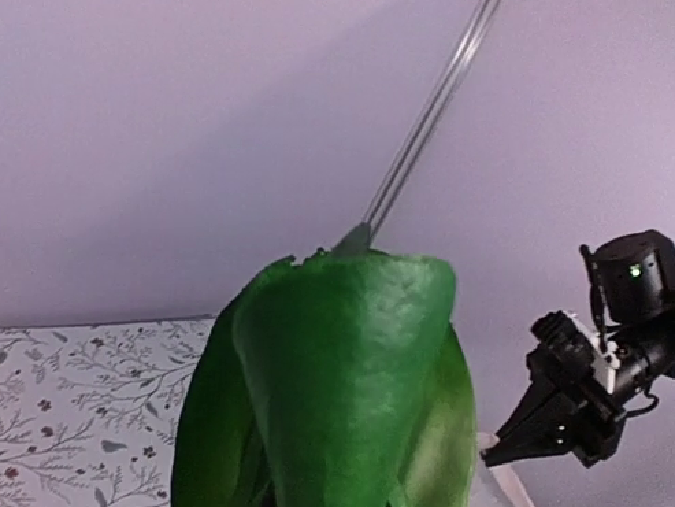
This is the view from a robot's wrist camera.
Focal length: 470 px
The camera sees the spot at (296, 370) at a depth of 7 cm.
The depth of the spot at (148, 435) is 52 cm.
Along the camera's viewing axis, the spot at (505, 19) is 77 cm out.
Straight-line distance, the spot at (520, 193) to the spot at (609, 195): 16 cm.
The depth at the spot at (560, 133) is 72 cm.
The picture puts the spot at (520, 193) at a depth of 77 cm.
